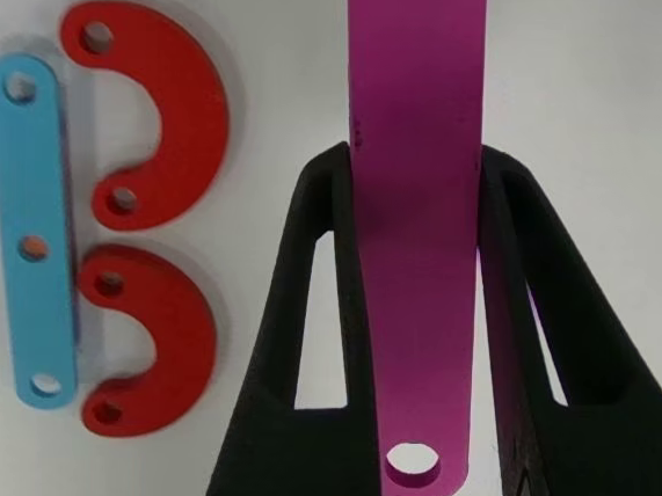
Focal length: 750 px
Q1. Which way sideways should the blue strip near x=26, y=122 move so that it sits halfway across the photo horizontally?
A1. Right.

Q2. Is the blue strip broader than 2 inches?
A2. No.

